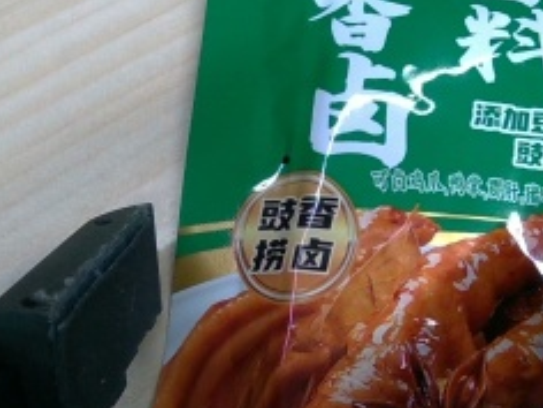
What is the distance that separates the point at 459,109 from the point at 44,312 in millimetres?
86

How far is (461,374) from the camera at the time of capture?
88mm

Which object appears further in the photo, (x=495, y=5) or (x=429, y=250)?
(x=495, y=5)

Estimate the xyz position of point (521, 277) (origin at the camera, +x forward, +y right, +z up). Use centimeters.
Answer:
(8.9, 4.6, -1.4)

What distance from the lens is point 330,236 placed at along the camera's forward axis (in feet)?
0.315

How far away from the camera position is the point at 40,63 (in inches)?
4.83

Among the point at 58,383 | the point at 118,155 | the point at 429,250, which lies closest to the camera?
the point at 58,383

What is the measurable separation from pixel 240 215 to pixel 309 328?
0.086 feet

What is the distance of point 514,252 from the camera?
9.2 centimetres

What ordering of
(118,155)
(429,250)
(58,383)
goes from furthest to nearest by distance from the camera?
(118,155) → (429,250) → (58,383)

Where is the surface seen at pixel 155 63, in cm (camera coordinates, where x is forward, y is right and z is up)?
(12.3, -2.8, 3.4)

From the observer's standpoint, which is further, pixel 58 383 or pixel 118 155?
pixel 118 155

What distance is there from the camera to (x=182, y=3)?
0.129 meters

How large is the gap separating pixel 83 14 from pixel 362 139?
0.078 meters

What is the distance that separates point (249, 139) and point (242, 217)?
0.017 meters

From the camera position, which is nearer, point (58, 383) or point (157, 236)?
point (58, 383)

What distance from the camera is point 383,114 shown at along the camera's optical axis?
103 millimetres

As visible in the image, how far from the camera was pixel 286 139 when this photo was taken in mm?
104

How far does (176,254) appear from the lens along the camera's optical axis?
103mm

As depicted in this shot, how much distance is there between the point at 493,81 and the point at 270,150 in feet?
0.170

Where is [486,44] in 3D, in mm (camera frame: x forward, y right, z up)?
(110, 49, 36)

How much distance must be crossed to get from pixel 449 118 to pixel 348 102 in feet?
0.071

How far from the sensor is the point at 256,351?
92 mm
